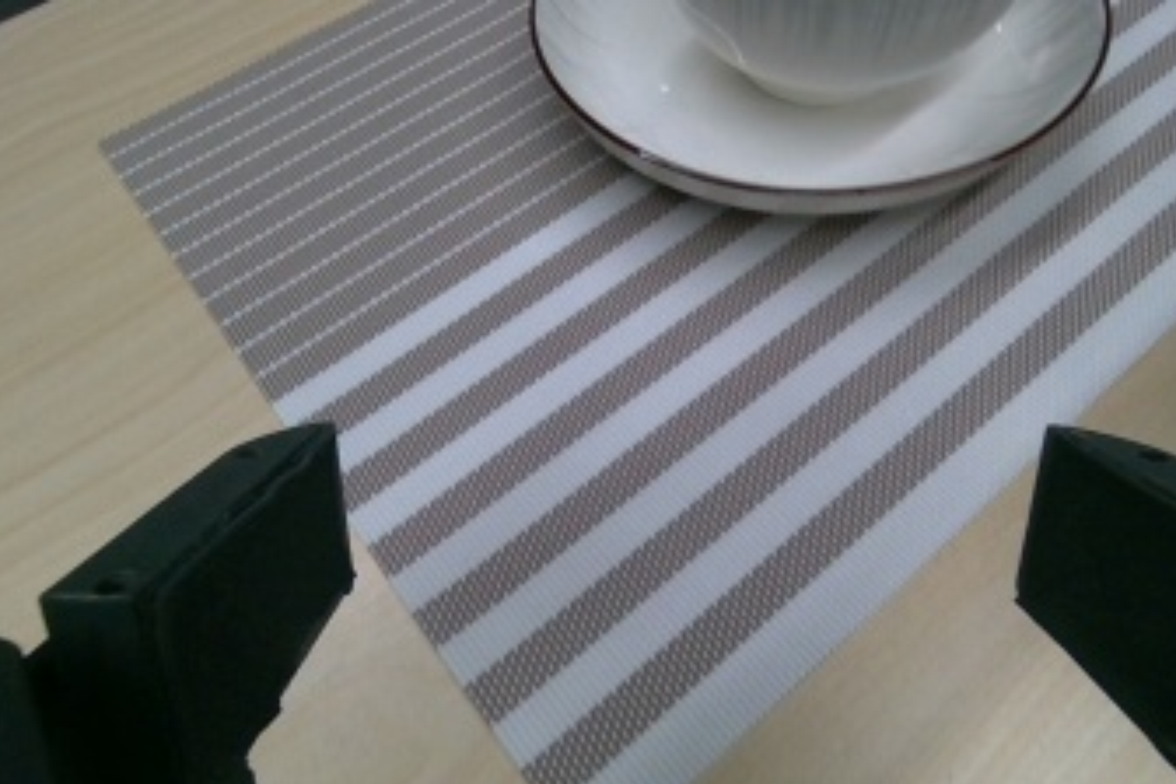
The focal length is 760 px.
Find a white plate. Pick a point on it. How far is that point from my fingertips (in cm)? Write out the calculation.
Where the fingertips would meet: pixel (680, 470), depth ≈ 11.4 cm
White plate: pixel (757, 152), depth ≈ 24.6 cm
Forward = object depth - fingertip depth = 24.6 - 11.4 = 13.2 cm
Right of the fingertips ≈ 3.6 cm
Down from the fingertips ≈ -9.4 cm
Straight-line distance = sqrt(forward^2 + right^2 + down^2) = sqrt(13.2^2 + 3.6^2 + (-9.4)^2) = 16.6 cm
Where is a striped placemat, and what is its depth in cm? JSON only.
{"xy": [684, 404], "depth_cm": 21.1}
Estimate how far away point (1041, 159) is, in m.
0.244
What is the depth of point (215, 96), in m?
0.292
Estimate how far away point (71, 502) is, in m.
0.210
